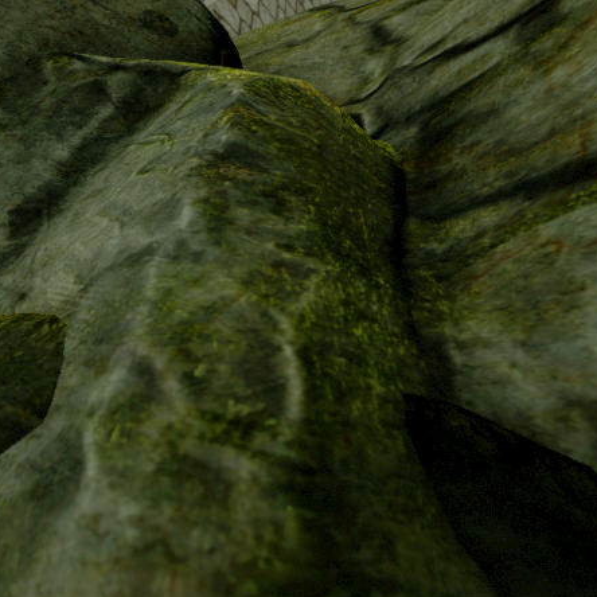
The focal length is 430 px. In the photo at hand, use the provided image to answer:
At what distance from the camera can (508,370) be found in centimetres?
63

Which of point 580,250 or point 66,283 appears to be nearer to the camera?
point 580,250

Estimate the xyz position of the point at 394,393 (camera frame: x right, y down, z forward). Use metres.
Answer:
(0.12, 0.12, 0.55)

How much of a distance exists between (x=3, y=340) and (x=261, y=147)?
0.62 m

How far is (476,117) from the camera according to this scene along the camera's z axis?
1238 mm

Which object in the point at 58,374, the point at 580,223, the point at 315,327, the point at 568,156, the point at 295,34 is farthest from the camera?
the point at 295,34

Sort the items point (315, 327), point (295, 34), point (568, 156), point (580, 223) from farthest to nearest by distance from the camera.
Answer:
1. point (295, 34)
2. point (568, 156)
3. point (580, 223)
4. point (315, 327)

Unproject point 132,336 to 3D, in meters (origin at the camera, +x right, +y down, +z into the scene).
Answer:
(-0.22, 0.05, 0.55)

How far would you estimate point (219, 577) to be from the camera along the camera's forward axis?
0.34 m

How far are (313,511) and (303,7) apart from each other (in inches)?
320

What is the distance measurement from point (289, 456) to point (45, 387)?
395 millimetres

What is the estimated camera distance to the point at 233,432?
1.41ft

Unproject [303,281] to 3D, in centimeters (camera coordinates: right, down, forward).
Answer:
(0, -3, 65)

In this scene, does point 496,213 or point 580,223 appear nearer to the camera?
point 580,223

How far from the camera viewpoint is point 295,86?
1172 mm

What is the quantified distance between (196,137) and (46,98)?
742mm

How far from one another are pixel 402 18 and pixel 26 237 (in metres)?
1.81

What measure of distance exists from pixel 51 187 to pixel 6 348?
28.7 inches

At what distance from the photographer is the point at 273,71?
1998 millimetres

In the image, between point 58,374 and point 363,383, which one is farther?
point 58,374

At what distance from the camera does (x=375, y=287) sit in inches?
29.6

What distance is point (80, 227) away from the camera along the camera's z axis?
98 centimetres

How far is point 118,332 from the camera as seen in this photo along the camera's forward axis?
579 mm
